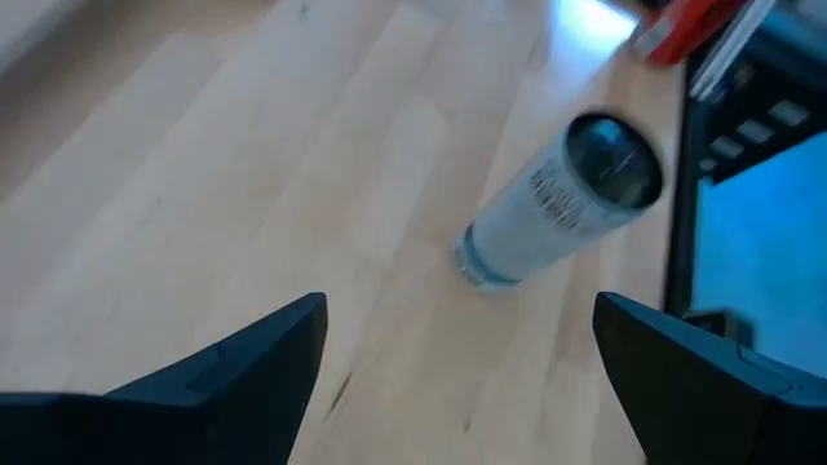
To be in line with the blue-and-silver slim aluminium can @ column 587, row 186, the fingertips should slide 65 mm to the right.
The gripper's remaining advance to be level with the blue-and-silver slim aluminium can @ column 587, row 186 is 86 mm.
